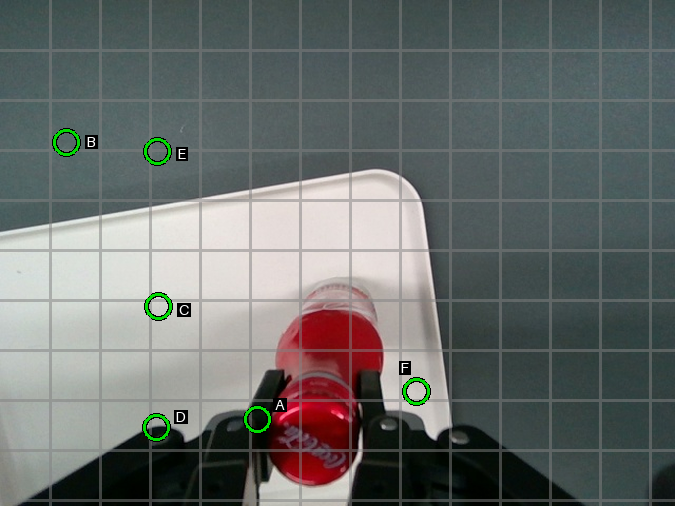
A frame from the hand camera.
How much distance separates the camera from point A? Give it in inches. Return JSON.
{"answer_in": 4.7}
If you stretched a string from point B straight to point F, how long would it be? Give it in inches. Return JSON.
{"answer_in": 12.4}
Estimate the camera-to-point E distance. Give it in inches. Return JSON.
{"answer_in": 11.3}
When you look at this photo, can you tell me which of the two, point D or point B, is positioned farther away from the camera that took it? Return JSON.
{"answer": "point B"}
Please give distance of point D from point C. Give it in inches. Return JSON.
{"answer_in": 8.4}
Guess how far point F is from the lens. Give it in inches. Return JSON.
{"answer_in": 12.4}
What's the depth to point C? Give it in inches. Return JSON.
{"answer_in": 11.9}
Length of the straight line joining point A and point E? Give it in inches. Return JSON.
{"answer_in": 9.2}
